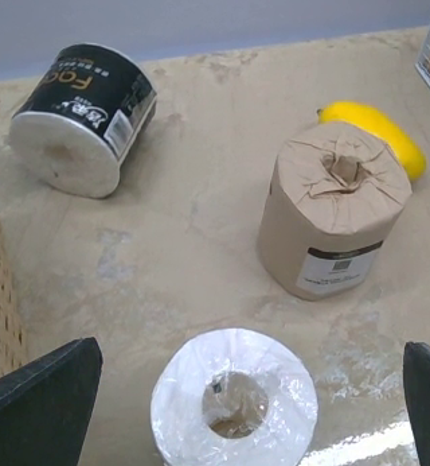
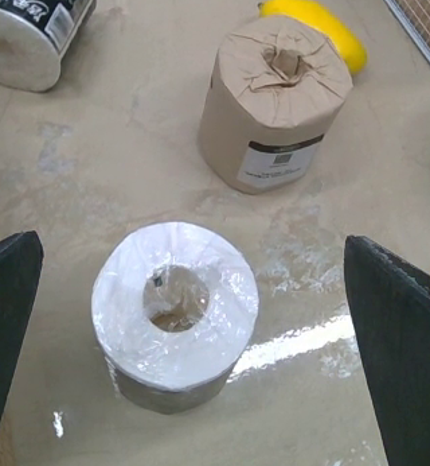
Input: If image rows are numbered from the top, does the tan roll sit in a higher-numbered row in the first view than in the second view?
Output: yes
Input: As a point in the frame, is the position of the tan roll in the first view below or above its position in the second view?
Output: below
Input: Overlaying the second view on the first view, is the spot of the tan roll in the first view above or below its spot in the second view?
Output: below
